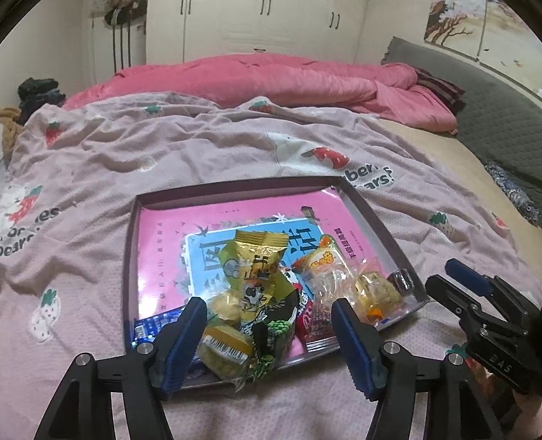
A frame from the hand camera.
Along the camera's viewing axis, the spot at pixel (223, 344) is 135 millimetres out.
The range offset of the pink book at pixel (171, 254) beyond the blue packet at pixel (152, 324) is 84 millimetres.
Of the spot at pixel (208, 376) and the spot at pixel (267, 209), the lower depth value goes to the spot at pixel (208, 376).
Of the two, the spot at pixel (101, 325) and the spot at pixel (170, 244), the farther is the spot at pixel (170, 244).
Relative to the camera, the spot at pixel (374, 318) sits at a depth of 185 millimetres.
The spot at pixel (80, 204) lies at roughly 255 millimetres from the camera.
